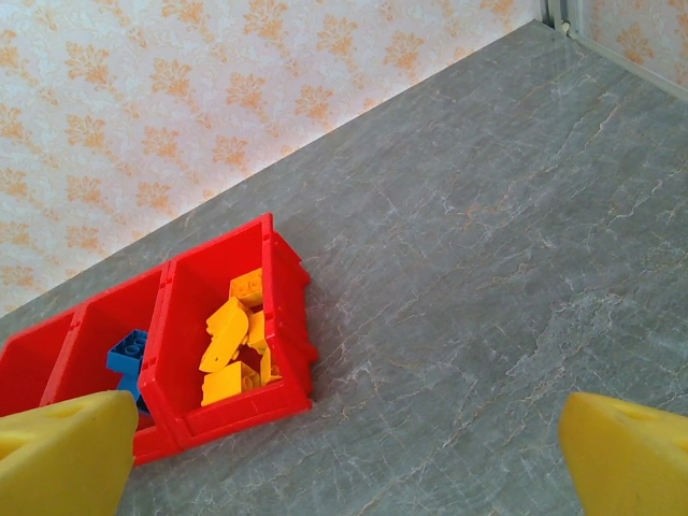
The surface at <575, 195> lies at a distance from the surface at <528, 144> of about 0.09 meters.
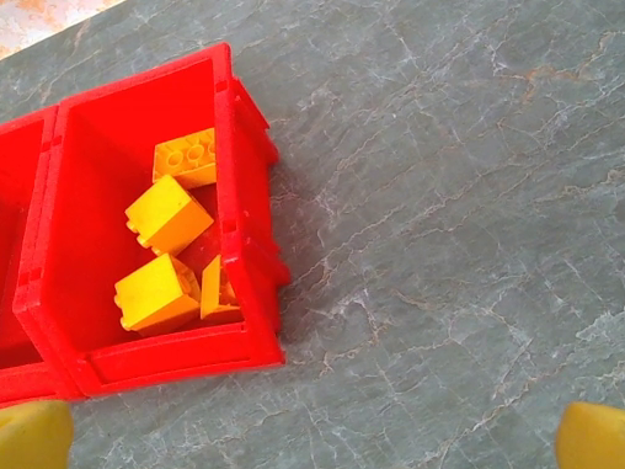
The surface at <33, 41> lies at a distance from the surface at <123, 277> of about 0.35 meters.
